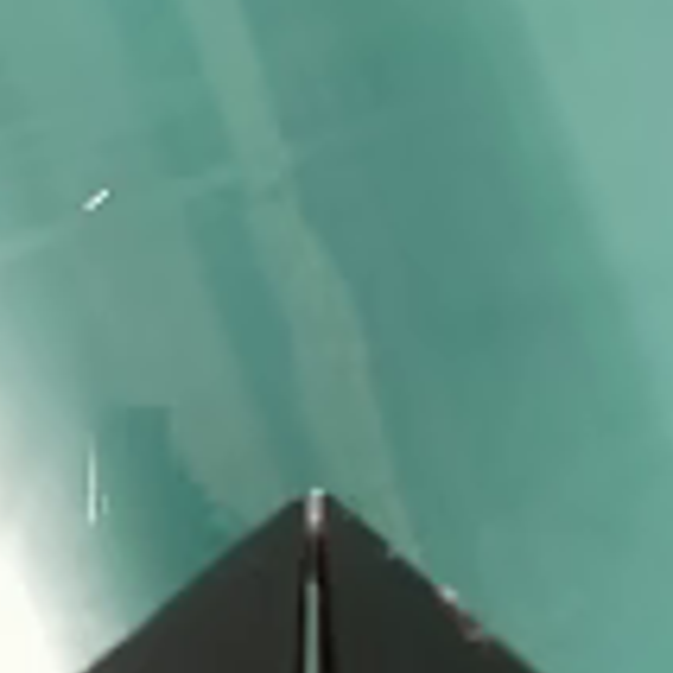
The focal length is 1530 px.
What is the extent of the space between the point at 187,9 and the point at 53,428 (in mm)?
119

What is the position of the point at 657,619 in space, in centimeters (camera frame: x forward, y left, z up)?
(41.2, -8.6, -7.6)

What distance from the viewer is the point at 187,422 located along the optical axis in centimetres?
40.3

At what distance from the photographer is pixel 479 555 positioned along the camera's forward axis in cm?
40.8

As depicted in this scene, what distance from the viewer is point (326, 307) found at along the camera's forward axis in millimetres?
410

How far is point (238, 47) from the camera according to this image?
1.365 ft

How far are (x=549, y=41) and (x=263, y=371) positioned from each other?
123 millimetres

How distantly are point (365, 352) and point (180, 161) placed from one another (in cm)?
7.1

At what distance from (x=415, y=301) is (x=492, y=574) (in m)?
0.076

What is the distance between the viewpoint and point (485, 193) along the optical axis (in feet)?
1.376

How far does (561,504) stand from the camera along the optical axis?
41.2cm

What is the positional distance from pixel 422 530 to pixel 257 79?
130 mm

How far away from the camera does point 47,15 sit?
411 mm

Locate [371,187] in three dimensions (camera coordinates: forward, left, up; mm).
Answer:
(416, -10, 41)

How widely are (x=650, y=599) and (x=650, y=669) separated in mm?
18

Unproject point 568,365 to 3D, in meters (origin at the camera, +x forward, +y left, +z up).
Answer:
(0.417, -0.063, -0.008)

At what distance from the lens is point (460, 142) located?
0.420 m

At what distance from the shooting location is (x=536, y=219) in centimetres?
42.0
